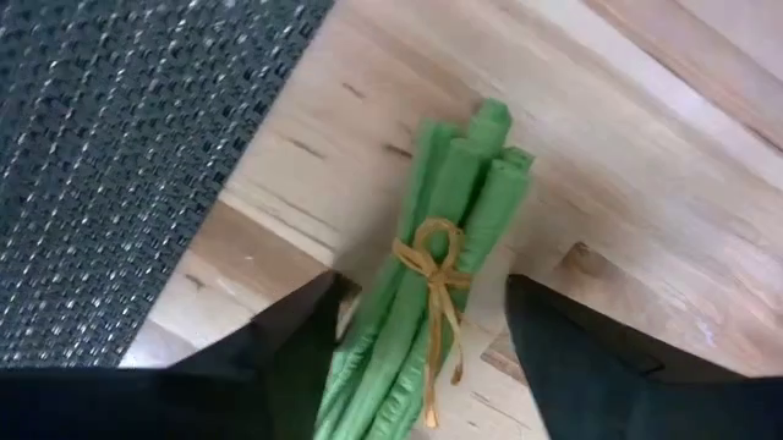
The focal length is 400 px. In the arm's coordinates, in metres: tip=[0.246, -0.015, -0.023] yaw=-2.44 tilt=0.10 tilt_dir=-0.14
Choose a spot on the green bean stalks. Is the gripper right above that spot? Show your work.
Green bean stalks: at (421, 311)
Where the gripper would land: (430, 292)
Error right in the image: about -0.003 m
Error up in the image: about 0.000 m
Image right, in the arm's axes = (cos(yaw), sin(yaw)) = (cos(-2.44), sin(-2.44)) = (-0.764, -0.645)
Image up, in the arm's axes = (-sin(yaw), cos(yaw)) = (0.645, -0.764)
Move = error right * image right + error up * image up = -0.003 * (-0.764, -0.645) + 0.000 * (0.645, -0.764) = (0.002, 0.002) m
Goal = tip + move = (0.246, -0.015) + (0.002, 0.002) = (0.248, -0.013) m
Length of the move = sqrt(0.002^2 + 0.002^2) = 0.003 m
Lined up (within 0.02 m)? 0.003 < 0.02, so yes
